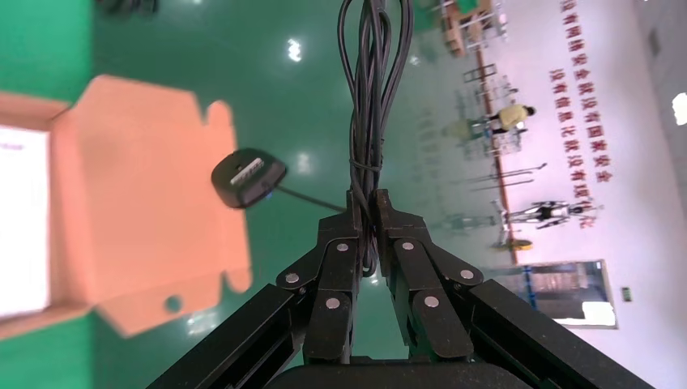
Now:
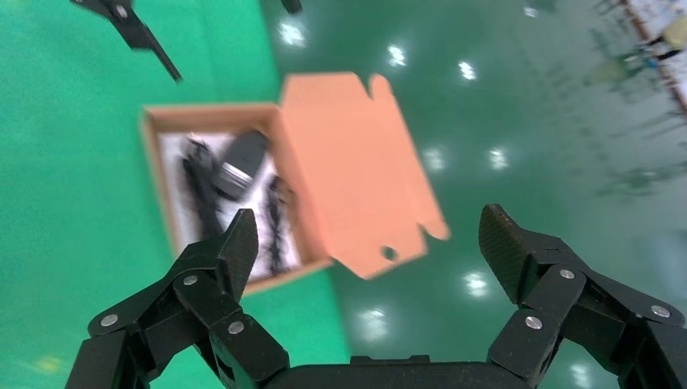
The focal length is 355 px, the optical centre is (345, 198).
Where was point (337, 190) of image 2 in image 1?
[123, 228]
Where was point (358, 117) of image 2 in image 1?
[180, 142]
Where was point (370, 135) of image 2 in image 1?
[190, 166]
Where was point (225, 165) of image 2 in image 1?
out of view
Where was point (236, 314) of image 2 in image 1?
on the gripper
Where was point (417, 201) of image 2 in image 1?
[229, 246]
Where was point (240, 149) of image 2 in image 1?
out of view
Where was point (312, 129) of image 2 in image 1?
[108, 147]
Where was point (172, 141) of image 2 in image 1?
out of view
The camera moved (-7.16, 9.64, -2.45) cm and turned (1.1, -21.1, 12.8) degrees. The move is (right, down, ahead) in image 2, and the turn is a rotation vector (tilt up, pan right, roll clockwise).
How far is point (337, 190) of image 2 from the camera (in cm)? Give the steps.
Same point in image 1: (123, 228)
Lens distortion: small
With the camera's turn undone = (123, 228) rotated by (-1.1, 21.1, -12.8) degrees = (286, 259)
Disparity in y = 259 − 190 = 69 px
Pixels from centre = 259 − 198 = 61 px
Depth = (focal length × move down − pixels from centre × move ahead) ÷ disparity = (355 × 9.64 − 61 × (-2.45)) ÷ 69 = (3422.2 − (-149.45)) ÷ 69 = 3571.65 ÷ 69 = 51.8 cm
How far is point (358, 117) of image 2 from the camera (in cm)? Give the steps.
Same point in image 1: (180, 142)
Lens distortion: small
With the camera's turn undone = (180, 142) rotated by (-1.1, 21.1, -12.8) degrees = (314, 174)
Disparity in y = 174 − 117 = 57 px
Pixels from centre = 174 − 198 = -24 px
Depth = (focal length × move down − pixels from centre × move ahead) ÷ disparity = (355 × 9.64 − (-24) × (-2.45)) ÷ 57 = (3422.2 − 58.8) ÷ 57 = 3363.4 ÷ 57 = 59.0 cm
